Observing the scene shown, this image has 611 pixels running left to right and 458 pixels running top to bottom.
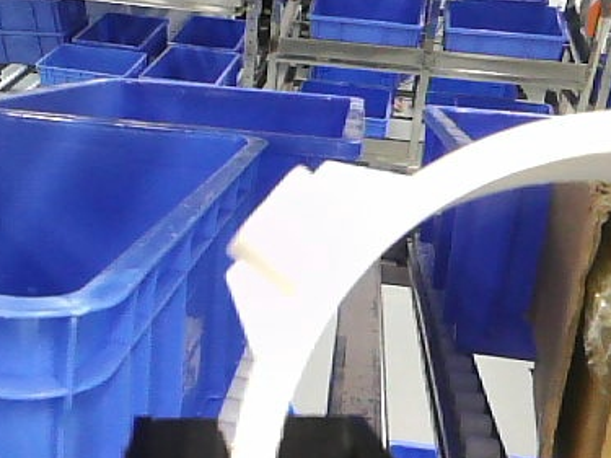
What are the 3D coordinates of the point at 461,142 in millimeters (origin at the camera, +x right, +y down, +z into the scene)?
(133, -73, 706)

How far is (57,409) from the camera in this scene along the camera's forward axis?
0.265 m

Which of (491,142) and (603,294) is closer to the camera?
(491,142)

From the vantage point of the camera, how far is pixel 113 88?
1.019 metres

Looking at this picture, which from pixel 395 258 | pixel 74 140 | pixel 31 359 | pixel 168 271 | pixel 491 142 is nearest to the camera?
pixel 491 142

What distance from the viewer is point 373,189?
12.0 centimetres

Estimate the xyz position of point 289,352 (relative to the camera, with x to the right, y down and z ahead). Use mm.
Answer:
(-2, 17, 111)

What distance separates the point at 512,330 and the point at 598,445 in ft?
1.072

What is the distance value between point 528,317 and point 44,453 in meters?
0.503

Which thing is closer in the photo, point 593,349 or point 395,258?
point 593,349

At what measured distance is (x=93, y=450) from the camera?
11.65 inches

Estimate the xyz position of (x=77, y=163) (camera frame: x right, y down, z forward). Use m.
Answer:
(-0.176, -0.050, 0.616)

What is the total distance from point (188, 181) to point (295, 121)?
457mm

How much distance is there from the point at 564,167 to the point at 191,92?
3.136ft

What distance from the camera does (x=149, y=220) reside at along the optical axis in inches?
24.47

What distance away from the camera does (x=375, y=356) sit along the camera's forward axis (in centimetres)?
63.3

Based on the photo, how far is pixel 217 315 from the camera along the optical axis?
55.9 cm

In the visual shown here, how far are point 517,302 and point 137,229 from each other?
321 mm

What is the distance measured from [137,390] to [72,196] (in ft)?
1.061

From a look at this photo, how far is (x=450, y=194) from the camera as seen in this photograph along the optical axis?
115mm

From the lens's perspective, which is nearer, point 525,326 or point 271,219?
point 271,219

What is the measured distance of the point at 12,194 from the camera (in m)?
0.626

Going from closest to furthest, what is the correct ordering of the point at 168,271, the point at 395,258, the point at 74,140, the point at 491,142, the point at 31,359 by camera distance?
the point at 491,142, the point at 31,359, the point at 168,271, the point at 74,140, the point at 395,258
